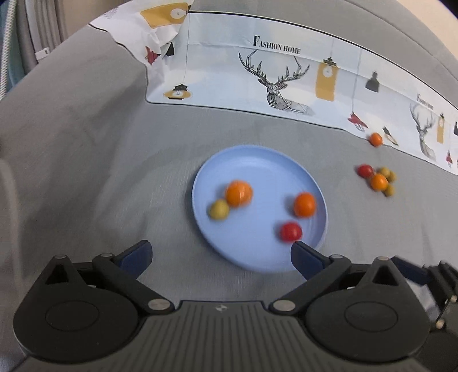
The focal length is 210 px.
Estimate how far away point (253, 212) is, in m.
0.293
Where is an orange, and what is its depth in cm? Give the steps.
Position in the image: (304, 203)
Endpoints: (304, 192), (304, 217)
Size in pixels = 217 - 192 = 25 px
Real size ~ 3.5 cm
Depth = focal length * real size / size in pixels = 210 * 3.5 / 25 = 29.4 cm
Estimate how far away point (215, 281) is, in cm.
23.5
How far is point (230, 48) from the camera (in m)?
0.449
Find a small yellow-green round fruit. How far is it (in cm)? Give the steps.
Position in the image: (218, 211)
Endpoints: (215, 219), (224, 200)
Size in pixels = sqrt((224 - 215)**2 + (219 - 200)**2) = 21 px
Real size ~ 2.8 cm
Depth = focal length * real size / size in pixels = 210 * 2.8 / 21 = 28.0 cm
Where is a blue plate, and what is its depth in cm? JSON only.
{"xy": [245, 238], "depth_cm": 27.1}
